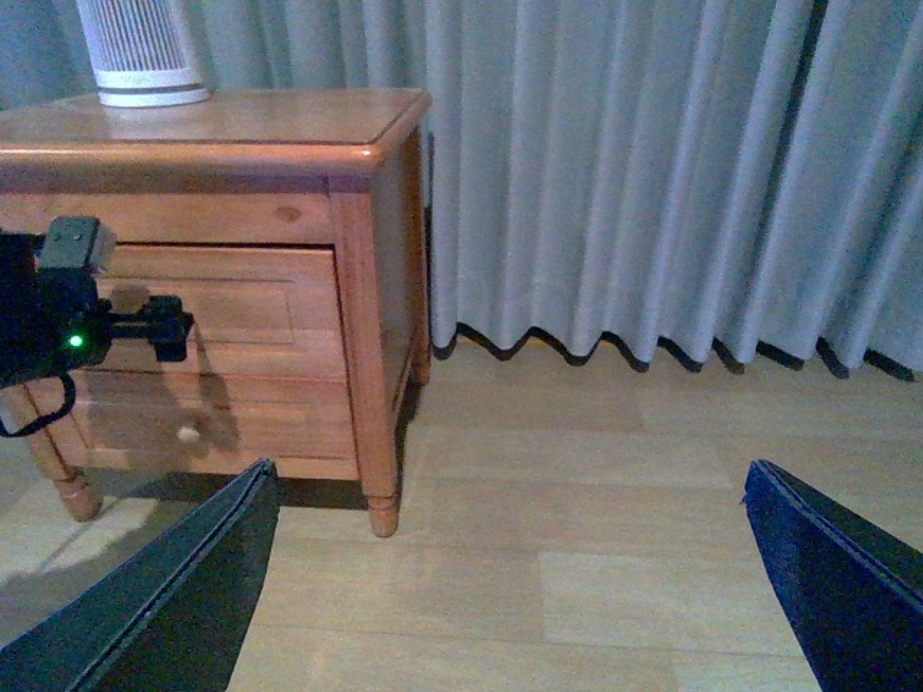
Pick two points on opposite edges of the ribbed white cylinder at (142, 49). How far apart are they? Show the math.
Real size ≈ 11.4 cm
Endpoints: (91, 62), (192, 38)
Apparent size = √((192 - 91)² + (62 - 38)²) = 104 px
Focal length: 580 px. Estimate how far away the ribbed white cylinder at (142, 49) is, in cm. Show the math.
Distance = focal length · real size / apparent size = 580 · 11.4 / 104 = 63.6 cm
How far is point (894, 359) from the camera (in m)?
1.04
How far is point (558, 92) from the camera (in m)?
0.89
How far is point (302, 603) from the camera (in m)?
0.68
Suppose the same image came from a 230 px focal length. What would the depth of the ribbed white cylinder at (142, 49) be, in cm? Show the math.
Distance = focal length · real size / apparent size = 230 · 11.4 / 104 = 25.2 cm
